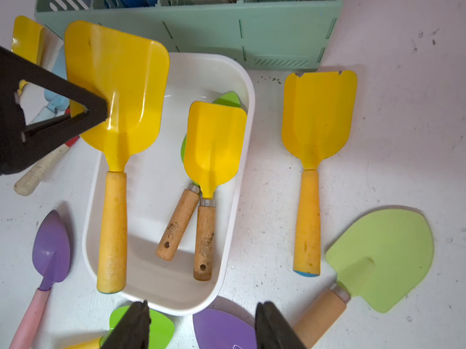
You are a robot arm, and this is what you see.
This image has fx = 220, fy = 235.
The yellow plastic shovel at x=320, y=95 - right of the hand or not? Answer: Yes
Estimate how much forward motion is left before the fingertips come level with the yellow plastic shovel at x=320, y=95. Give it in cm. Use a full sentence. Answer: Projected onto the approach axis, the distance from the fingertips to the yellow plastic shovel at x=320, y=95 comes to 20.5 cm.
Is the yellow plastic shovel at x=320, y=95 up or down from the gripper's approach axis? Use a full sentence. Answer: For pointing at the yellow plastic shovel at x=320, y=95, the required vertical shift in gripper coordinates is up.
